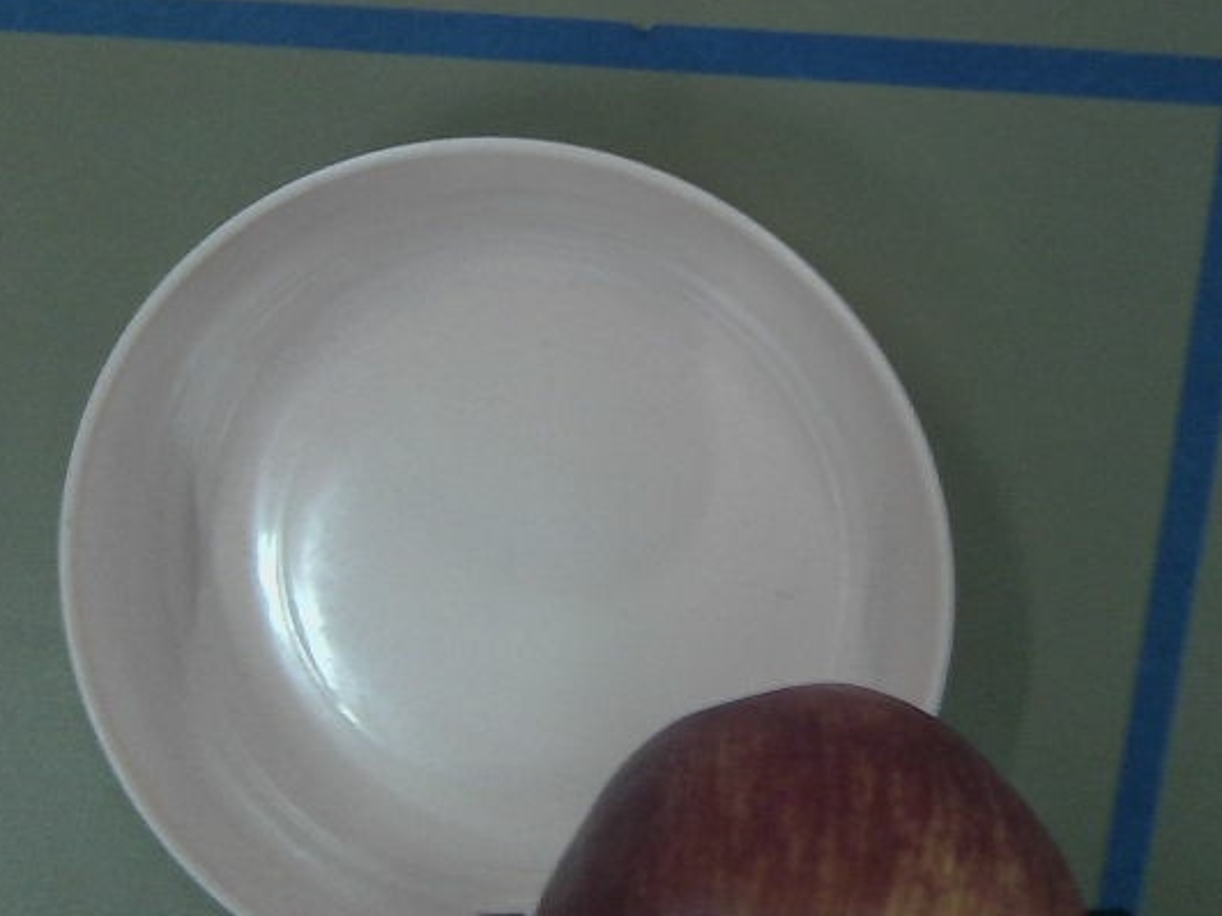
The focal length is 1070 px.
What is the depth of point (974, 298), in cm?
25.2
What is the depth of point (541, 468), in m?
0.264
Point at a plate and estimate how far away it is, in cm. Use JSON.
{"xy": [493, 461], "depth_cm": 26.5}
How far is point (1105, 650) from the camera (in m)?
0.263
